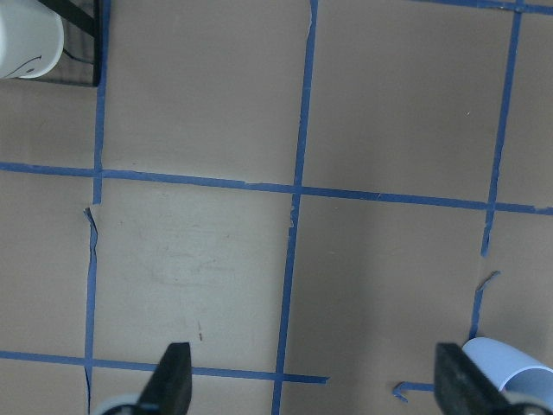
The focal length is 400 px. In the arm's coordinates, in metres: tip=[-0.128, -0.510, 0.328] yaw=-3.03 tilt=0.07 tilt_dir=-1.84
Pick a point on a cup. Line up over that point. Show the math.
Cup: at (515, 372)
Spot straight below the gripper: (283, 243)
Error right in the image ≈ 0.229 m
Error up in the image ≈ -0.122 m
Image right, in the arm's axes = (cos(yaw), sin(yaw)) = (cos(-3.03), sin(-3.03)) = (-0.994, -0.111)
Image up, in the arm's axes = (-sin(yaw), cos(yaw)) = (0.111, -0.994)
Move = error right × image right + error up × image up = 0.229 × (-0.994, -0.111) + (-0.122) × (0.111, -0.994) = (-0.241, 0.096) m
Target = tip + move = (-0.128, -0.510) + (-0.241, 0.096) = (-0.369, -0.414) m
Length of the move = √((-0.241)² + 0.096²) = 0.259 m
Lined up before moving (within 0.02 m)? 0.259 ≥ 0.02, so no
